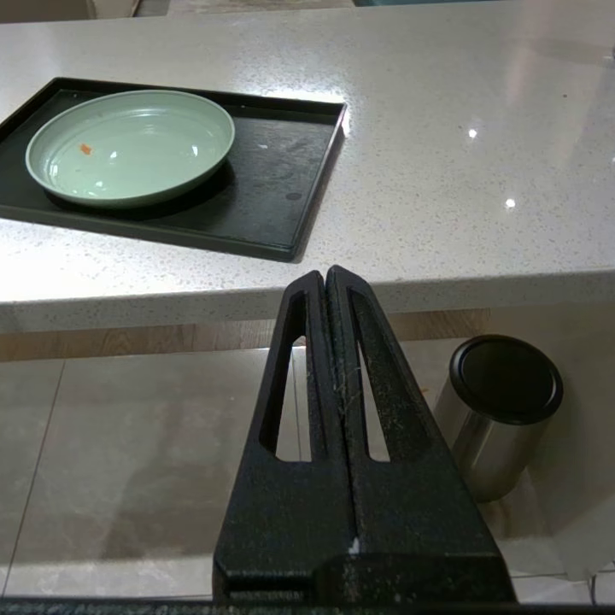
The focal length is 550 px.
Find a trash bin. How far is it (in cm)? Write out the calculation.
Location: (502, 387)
Endpoints: (442, 390), (537, 441)
Size in pixels = sqrt((537 - 442)**2 + (441 - 390)**2) = 108 px
True size ~ 19.5 cm
Distance from the camera = focal length * true size / size in pixels = 550 * 19.5 / 108 = 99.3 cm
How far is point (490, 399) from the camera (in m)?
1.013
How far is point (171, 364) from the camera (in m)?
1.484
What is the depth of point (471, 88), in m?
0.675
